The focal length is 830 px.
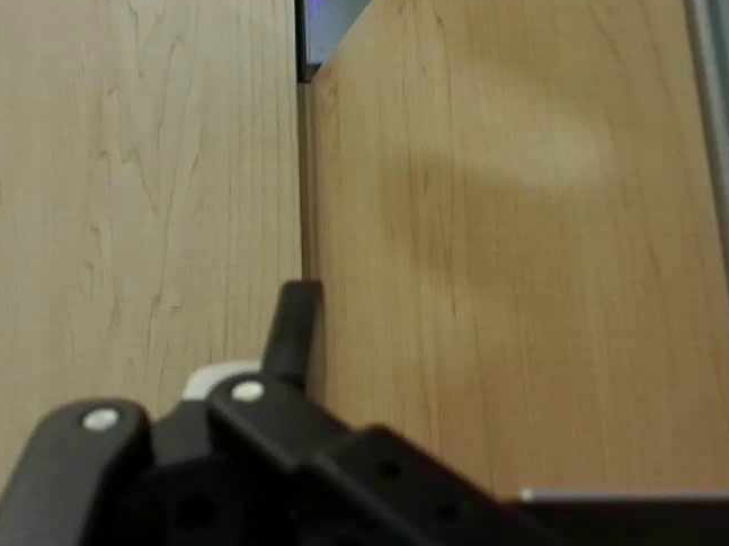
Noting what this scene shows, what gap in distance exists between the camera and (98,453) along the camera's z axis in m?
0.102

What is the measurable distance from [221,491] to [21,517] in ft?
0.097

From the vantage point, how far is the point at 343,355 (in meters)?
0.453

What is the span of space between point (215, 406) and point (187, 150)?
0.356 meters

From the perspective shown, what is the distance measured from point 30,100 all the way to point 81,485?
0.383 meters

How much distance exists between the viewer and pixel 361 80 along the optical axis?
19.08 inches

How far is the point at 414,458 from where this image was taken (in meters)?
0.094

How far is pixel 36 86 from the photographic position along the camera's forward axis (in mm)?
437

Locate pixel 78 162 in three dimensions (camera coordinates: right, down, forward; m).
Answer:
(-0.148, -0.058, 0.434)

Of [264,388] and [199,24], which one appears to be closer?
[264,388]

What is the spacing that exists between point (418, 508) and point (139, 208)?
0.377 m

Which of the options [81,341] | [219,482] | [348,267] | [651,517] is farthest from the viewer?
[348,267]

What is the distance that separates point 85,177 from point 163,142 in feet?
0.146

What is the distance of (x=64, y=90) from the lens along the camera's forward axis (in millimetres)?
440

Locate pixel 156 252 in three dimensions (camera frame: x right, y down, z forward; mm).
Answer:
(-108, -11, 436)

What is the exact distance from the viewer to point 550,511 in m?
0.094

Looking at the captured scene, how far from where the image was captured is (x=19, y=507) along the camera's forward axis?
0.094 metres

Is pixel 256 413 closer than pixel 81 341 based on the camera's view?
Yes

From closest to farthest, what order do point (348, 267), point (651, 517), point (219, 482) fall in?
point (651, 517), point (219, 482), point (348, 267)

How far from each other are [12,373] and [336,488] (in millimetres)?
360

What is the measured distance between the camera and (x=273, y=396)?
0.379ft

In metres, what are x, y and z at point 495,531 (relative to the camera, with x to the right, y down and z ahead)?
(0.013, 0.025, 0.082)
